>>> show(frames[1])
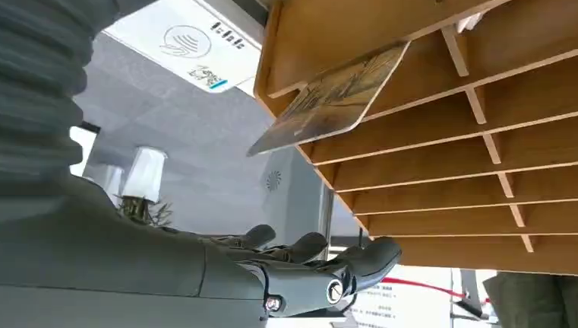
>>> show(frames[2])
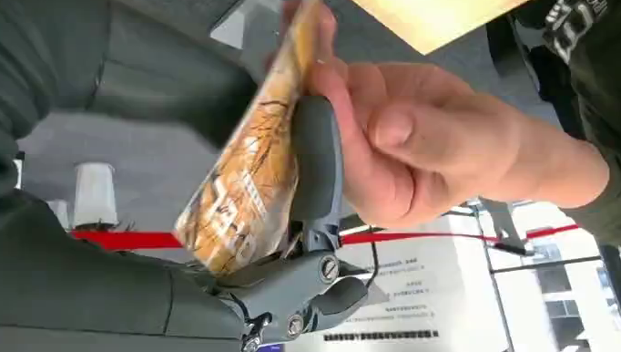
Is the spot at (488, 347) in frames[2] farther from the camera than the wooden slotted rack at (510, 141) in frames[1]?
yes
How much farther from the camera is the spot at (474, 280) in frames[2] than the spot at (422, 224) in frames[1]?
4808 millimeters
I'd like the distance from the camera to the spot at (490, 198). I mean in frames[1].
around 171 millimeters
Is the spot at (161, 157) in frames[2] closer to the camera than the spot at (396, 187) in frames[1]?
no
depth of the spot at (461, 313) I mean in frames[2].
around 4754 millimeters
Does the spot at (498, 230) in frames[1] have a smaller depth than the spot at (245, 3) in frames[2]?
yes
